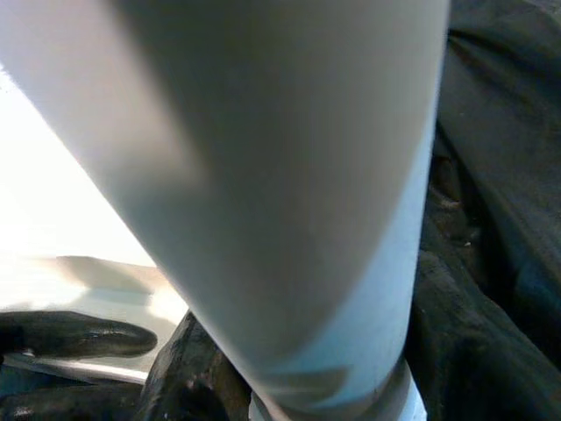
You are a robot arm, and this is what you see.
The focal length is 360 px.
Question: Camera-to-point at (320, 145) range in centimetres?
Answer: 5.0cm.

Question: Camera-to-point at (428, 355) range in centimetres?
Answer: 6.0cm.

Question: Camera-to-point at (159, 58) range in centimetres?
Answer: 4.3cm.

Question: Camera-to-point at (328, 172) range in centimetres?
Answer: 5.3cm.

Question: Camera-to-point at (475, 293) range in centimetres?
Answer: 6.3cm.

